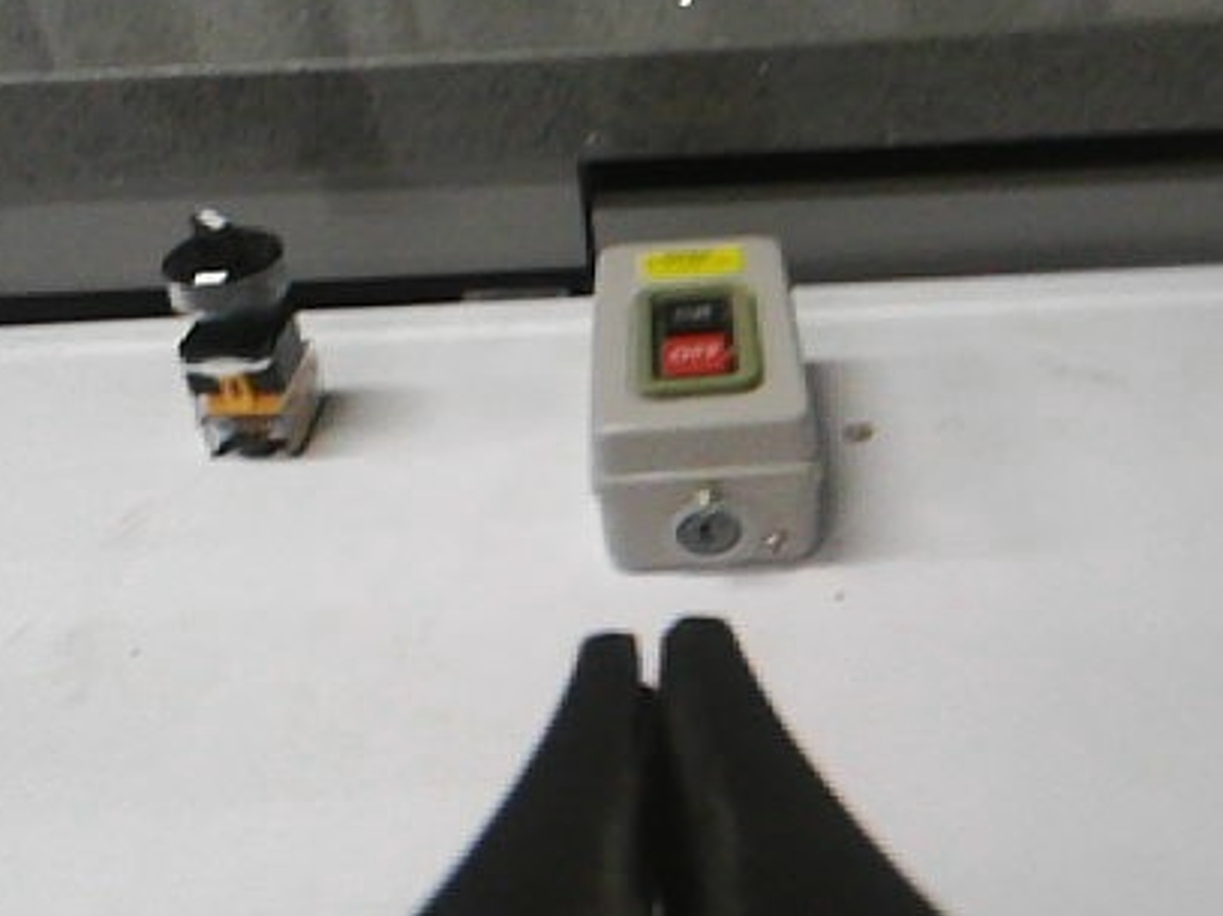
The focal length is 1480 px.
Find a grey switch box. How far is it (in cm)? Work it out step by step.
Pixel: (707, 473)
Endpoints: (592, 409), (808, 398)
Size in pixels = sqrt((808 - 592)^2 + (409 - 398)^2) = 216 px
Physical size: about 5.7 cm
Depth = focal length * physical size / size in pixels = 1480 * 5.7 / 216 = 39.1 cm
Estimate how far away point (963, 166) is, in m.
0.536
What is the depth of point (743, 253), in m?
0.455
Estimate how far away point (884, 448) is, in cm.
44.9
